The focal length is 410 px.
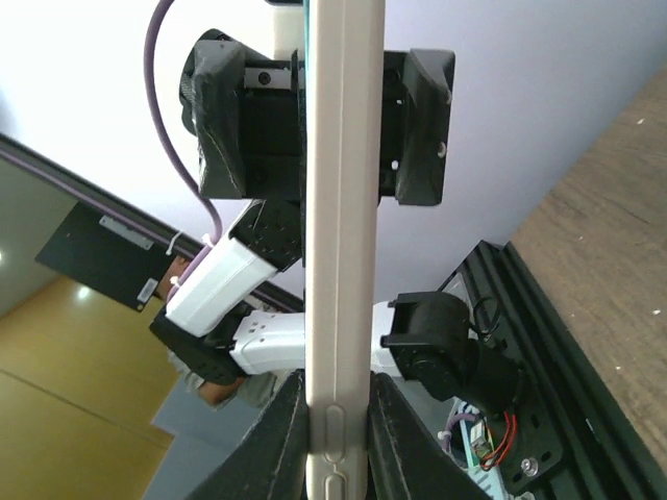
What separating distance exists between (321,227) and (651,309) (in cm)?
38.0

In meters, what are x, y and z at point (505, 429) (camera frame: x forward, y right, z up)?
(0.397, 0.172, -0.177)

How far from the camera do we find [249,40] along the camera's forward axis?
582 millimetres

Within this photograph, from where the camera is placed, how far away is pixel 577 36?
0.538m

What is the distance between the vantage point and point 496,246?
2.239 feet

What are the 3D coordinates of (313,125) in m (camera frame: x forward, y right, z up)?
(0.066, -0.003, 0.020)

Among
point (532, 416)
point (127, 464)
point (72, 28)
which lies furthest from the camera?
point (127, 464)

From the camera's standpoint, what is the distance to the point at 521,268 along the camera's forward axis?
0.537 metres

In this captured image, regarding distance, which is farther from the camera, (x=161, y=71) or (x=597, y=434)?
(x=161, y=71)

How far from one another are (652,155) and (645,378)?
24.8cm

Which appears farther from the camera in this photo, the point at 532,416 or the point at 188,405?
the point at 188,405

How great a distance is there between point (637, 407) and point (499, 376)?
0.116 m

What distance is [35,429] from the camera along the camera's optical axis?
2955mm

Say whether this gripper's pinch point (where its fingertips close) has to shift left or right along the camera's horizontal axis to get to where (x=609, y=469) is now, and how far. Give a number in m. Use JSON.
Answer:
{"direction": "right", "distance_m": 0.208}

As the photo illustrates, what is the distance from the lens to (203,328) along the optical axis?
0.454 metres

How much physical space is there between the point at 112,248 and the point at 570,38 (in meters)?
0.895

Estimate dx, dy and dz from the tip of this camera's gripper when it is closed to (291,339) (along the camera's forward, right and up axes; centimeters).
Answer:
(35.5, -4.6, -6.4)

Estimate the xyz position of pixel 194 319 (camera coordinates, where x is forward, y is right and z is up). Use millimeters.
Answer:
(443, -150, -76)

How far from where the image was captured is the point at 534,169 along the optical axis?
0.624 m

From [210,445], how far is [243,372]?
10.551 feet

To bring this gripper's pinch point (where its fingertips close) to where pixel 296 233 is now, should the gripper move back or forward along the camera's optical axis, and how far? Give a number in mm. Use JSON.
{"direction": "forward", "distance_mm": 225}

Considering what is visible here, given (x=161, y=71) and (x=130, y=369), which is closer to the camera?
(x=161, y=71)

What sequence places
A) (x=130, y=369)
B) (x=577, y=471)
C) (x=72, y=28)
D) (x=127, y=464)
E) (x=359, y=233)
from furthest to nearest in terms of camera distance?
(x=130, y=369)
(x=127, y=464)
(x=72, y=28)
(x=577, y=471)
(x=359, y=233)

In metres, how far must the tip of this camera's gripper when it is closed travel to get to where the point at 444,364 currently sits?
0.304

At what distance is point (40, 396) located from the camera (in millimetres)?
3065

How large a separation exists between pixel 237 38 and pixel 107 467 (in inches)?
136.15

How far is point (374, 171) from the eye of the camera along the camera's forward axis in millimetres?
68
